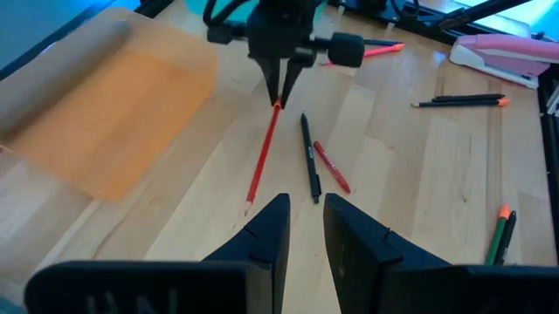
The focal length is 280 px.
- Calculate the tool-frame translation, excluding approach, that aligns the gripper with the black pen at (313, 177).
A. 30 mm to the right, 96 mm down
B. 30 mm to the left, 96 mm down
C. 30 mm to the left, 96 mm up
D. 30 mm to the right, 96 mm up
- A.
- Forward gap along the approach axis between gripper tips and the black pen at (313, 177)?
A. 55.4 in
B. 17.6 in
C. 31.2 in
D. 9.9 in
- D.
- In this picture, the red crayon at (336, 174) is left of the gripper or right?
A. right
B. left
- A.
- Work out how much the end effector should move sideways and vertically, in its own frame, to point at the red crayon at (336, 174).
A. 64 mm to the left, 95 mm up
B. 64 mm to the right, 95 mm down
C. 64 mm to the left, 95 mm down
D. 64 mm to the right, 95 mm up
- B.
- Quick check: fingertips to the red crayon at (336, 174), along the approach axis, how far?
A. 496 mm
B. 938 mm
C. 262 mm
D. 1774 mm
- C.
